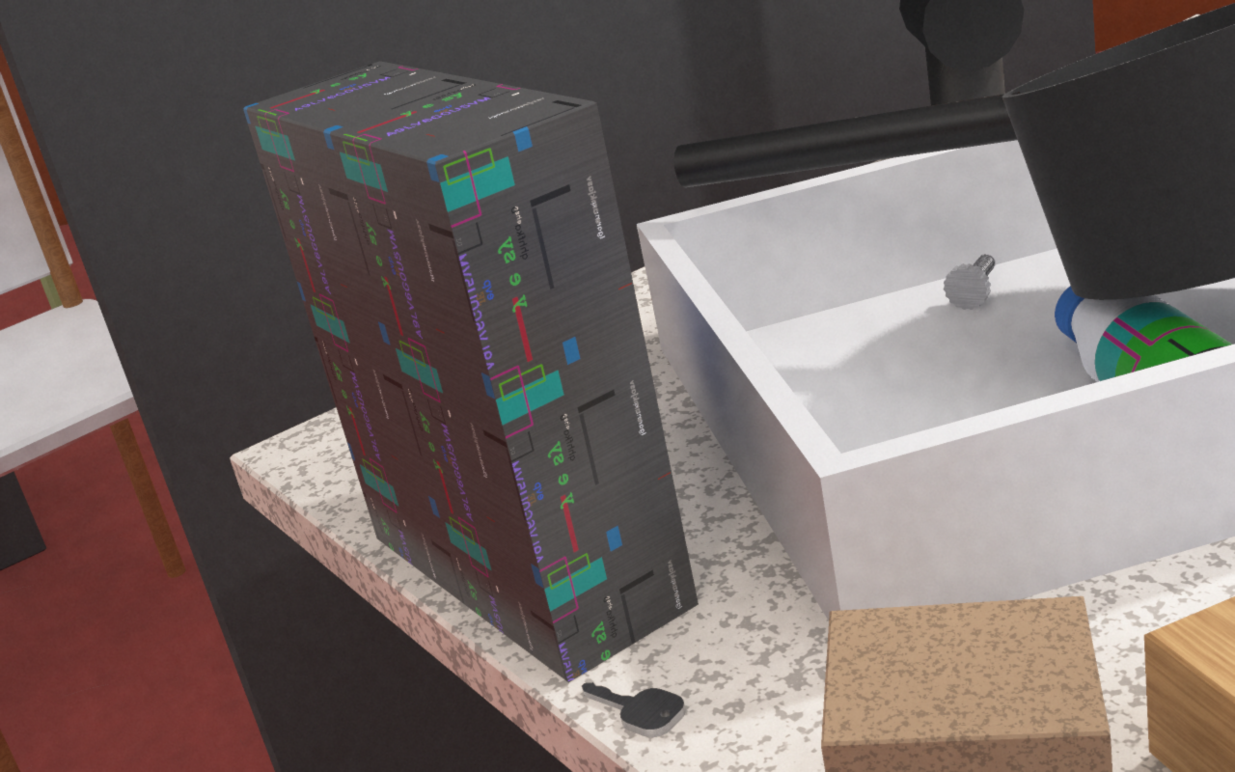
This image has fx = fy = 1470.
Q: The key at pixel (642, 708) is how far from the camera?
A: 53.4 centimetres
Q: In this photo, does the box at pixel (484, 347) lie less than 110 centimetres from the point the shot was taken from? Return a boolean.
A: True
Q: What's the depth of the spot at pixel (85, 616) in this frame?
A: 221.8 centimetres
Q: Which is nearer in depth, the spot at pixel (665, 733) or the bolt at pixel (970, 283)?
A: The spot at pixel (665, 733)
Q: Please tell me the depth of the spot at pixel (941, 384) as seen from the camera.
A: 71.2 centimetres
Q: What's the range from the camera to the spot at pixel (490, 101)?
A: 52.7 centimetres
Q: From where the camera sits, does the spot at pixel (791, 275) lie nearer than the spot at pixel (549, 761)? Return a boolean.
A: True
